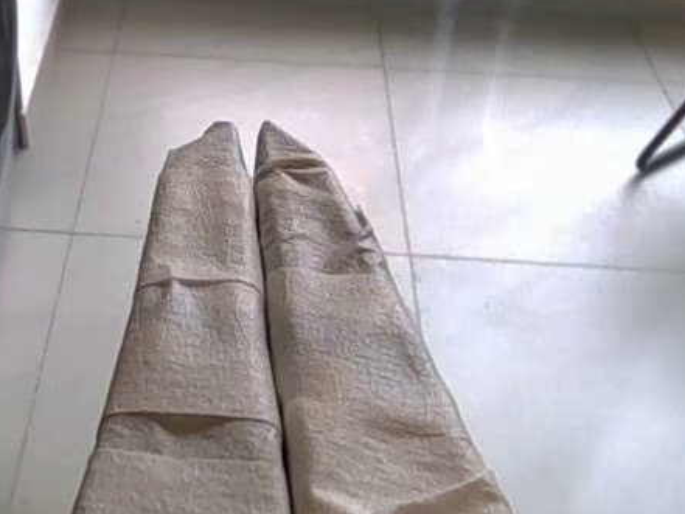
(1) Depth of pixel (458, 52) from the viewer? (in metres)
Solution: 2.137 m.
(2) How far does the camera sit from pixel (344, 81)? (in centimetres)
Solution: 202.6 cm.
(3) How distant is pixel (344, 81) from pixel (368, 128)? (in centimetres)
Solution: 13.9 cm.
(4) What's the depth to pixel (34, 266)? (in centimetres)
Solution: 159.5 cm.
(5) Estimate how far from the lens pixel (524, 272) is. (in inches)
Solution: 69.0 in.
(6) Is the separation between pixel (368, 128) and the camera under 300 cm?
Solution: Yes.
